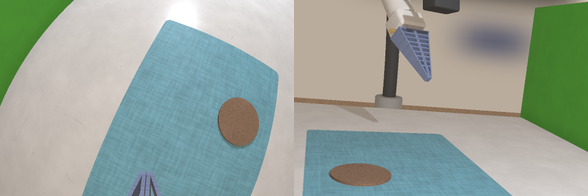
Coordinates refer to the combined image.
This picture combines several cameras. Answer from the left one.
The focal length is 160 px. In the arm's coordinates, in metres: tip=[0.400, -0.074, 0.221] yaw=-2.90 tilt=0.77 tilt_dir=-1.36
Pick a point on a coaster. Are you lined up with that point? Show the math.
Coaster: pixel (237, 121)
Going straight down, the gripper lands at: (150, 160)
Offset right in the picture: about 0.163 m
Offset up in the picture: about 0.067 m
Picture right, in the arm's axes = (cos(yaw), sin(yaw)) = (cos(-2.90), sin(-2.90)) = (-0.971, -0.239)
Picture up, in the arm's axes = (-sin(yaw), cos(yaw)) = (0.239, -0.971)
Move = offset right * picture right + offset up * picture up = 0.163 * (-0.971, -0.239) + 0.067 * (0.239, -0.971) = (-0.142, -0.104) m
New position = tip + move = (0.400, -0.074) + (-0.142, -0.104) = (0.258, -0.178) m
Distance to move = sqrt((-0.142)^2 + (-0.104)^2) = 0.176 m
Lined up (within 0.02 m)? 0.176 >= 0.02, so no
